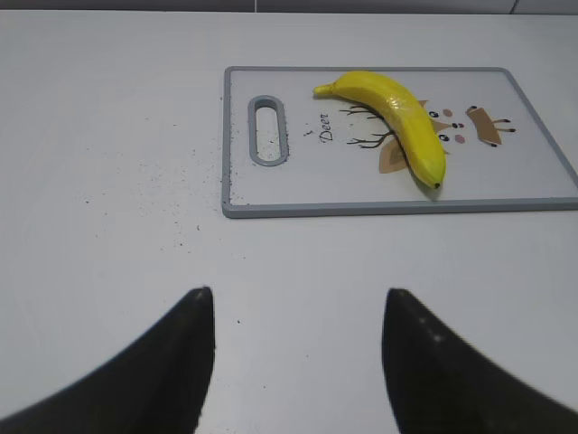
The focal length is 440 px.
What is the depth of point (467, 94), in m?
0.526
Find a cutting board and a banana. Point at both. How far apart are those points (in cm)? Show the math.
Cutting board: pixel (334, 162), depth ≈ 45.2 cm
Banana: pixel (374, 89), depth ≈ 48.1 cm
Gap in the image plane ≈ 9.3 cm
Depth gap = 48.1 − 45.2 = 2.9 cm
Total distance = √(gap in the image plane² + depth gap²) = √(9.3² + 2.9²) = 9.7 cm
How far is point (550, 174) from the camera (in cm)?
45.0
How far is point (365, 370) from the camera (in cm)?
32.5
